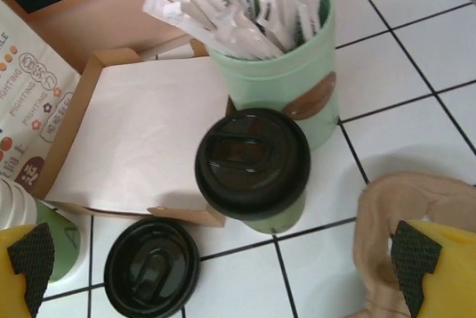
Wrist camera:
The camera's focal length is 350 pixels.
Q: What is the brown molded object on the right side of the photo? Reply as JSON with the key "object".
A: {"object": "cup carrier"}
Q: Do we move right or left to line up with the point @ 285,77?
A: Right
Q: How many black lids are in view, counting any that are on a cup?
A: There are two black lids in view.
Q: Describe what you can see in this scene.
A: A green cup with a black lid stands on a white tiled surface, with a loose black lid nearby. Behind it are a cardboard box lined with white and a light green container full of wrapped white items. A brown molded drink carrier is on the right, some stacked cups are on the left, and yellow and black gripper fingers show at the bottom corners.
